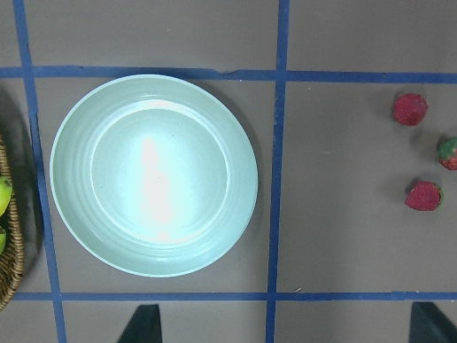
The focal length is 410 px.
Before I do anything, I need to know how wide the plate is. A rough figure will do.
About 20 centimetres

How wide is the strawberry @ (426, 194), so I know how far to open the claw? A rough figure will do.
About 3 centimetres

Checking: how far is the plate @ (154, 172) from the strawberry @ (426, 194)? A rough figure will do.
About 27 centimetres

At what distance from the camera does the plate appear? A rough figure will do.
About 41 centimetres

